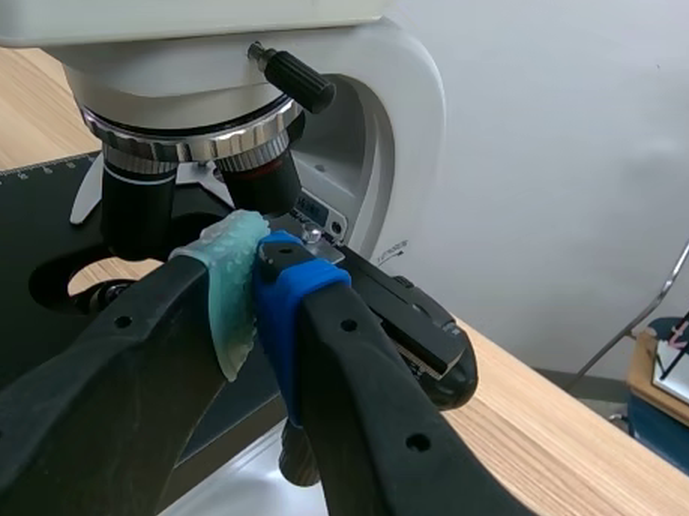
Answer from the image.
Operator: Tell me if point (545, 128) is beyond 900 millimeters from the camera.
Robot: Yep
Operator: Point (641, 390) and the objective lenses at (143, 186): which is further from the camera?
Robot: Point (641, 390)
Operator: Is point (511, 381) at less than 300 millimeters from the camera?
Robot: Nope
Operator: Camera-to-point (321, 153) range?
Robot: 245 millimeters
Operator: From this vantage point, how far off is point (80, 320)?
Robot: 168 millimeters
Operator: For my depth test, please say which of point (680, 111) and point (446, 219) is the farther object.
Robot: Point (446, 219)
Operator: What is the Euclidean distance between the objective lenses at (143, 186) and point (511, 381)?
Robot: 394 millimeters
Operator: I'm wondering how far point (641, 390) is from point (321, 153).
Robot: 982 millimeters
